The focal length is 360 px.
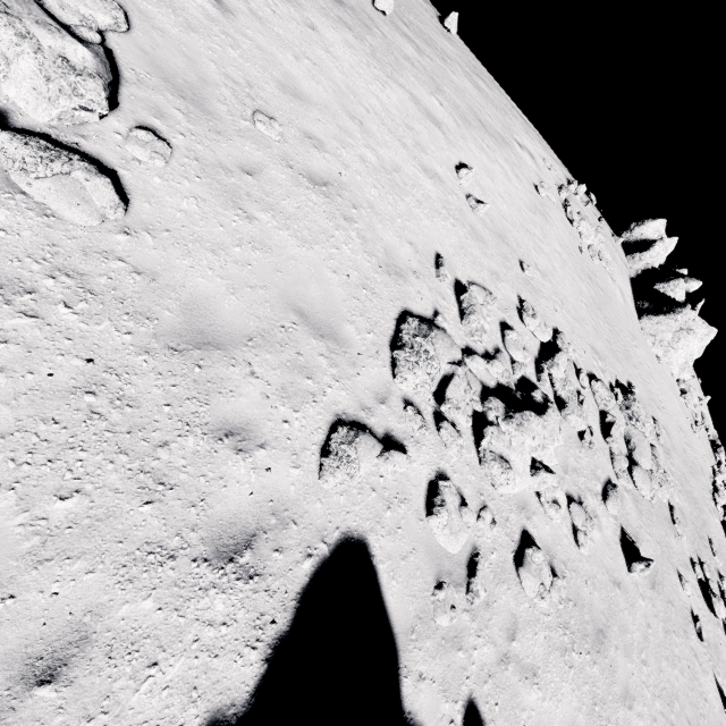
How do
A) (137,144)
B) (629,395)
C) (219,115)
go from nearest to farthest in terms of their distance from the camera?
(137,144), (219,115), (629,395)

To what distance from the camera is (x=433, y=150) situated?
10.7m

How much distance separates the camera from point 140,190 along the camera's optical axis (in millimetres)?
4418

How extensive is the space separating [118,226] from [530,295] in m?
10.7

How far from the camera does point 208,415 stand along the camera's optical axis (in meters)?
3.88

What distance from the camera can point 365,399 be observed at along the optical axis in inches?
214

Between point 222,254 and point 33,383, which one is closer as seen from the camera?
point 33,383

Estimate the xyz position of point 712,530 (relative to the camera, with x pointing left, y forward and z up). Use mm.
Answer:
(-16299, 16906, -7793)

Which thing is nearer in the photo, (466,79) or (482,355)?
(482,355)

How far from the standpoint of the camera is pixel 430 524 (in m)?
5.29

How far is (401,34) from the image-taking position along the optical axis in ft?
41.7

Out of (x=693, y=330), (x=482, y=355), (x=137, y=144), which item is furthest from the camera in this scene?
(x=693, y=330)

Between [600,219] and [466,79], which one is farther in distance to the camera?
[600,219]

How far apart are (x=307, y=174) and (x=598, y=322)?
1337cm

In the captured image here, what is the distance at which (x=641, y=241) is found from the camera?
2391 cm

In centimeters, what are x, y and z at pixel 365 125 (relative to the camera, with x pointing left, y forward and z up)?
(-7, 873, 571)

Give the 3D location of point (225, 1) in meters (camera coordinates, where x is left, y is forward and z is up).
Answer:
(2.71, 7.13, 7.10)

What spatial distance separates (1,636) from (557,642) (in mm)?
7565

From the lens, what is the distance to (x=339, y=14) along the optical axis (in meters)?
10.3

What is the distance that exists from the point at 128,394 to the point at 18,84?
139 inches

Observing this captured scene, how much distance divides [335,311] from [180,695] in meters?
4.60

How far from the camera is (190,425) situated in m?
3.73

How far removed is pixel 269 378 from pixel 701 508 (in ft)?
70.6
